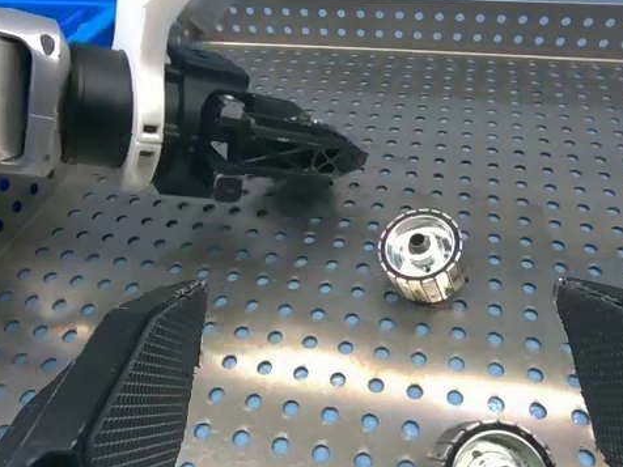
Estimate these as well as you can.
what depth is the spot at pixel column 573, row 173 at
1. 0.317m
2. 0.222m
1. 0.317m
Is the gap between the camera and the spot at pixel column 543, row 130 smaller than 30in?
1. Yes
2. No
1. Yes
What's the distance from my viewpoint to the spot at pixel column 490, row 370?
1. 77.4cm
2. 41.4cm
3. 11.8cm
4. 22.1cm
4. 22.1cm
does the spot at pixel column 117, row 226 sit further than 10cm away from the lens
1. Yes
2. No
1. Yes
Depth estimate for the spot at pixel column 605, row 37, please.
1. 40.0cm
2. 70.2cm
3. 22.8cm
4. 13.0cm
1. 40.0cm
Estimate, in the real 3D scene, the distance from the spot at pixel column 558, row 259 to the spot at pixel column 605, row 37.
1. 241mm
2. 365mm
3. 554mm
1. 241mm
